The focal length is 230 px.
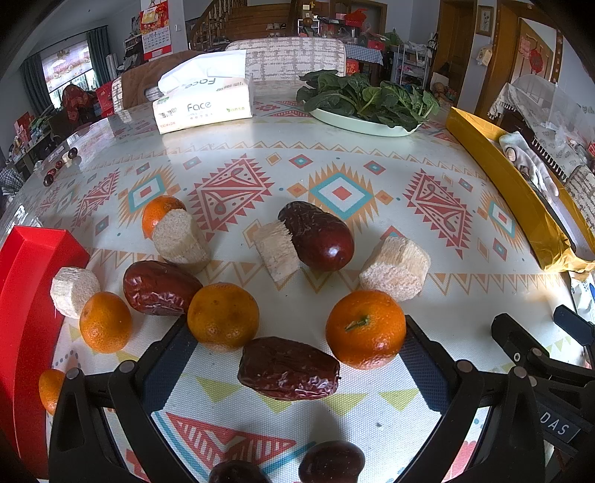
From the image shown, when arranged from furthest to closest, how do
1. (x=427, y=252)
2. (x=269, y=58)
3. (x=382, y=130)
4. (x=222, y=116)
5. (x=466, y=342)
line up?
(x=269, y=58) → (x=222, y=116) → (x=382, y=130) → (x=427, y=252) → (x=466, y=342)

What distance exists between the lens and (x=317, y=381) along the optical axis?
7.9 cm

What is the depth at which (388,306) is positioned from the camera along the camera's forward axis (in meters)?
0.091

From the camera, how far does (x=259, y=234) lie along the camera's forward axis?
0.115m

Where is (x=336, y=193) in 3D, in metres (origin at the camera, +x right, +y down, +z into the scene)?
(0.032, -0.045, 0.178)

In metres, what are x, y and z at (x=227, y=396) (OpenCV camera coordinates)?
(-0.034, 0.072, 0.092)

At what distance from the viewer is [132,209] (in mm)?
172

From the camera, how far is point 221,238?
150 mm

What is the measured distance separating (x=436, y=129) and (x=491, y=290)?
30.1 cm

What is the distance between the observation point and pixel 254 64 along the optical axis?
0.566 metres

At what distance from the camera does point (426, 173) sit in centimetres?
20.3

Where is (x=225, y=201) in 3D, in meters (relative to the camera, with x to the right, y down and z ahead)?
(-0.056, -0.039, 0.172)

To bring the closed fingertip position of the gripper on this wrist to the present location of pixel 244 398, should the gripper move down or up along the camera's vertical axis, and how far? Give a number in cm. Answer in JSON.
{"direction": "down", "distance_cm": 3.7}

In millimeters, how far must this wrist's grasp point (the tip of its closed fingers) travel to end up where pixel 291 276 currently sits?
20

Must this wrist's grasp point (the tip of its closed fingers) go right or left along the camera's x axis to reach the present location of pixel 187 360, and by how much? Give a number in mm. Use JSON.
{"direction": "left", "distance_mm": 50}

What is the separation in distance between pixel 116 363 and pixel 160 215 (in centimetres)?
9.8

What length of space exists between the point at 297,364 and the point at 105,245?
7.27 inches

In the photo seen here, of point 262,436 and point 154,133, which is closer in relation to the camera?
point 262,436

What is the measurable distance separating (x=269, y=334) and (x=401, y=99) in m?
0.287

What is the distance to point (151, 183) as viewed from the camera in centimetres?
19.4

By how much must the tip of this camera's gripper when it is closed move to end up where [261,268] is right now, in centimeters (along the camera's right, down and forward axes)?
(-2.1, -2.4, 0.6)

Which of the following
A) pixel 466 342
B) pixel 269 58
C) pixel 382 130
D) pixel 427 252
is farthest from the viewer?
pixel 269 58

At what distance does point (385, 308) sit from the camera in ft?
0.294

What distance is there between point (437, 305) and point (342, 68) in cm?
81.1

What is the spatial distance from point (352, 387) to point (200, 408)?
0.077 meters

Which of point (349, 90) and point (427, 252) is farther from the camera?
point (349, 90)

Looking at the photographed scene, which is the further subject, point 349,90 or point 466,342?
point 349,90
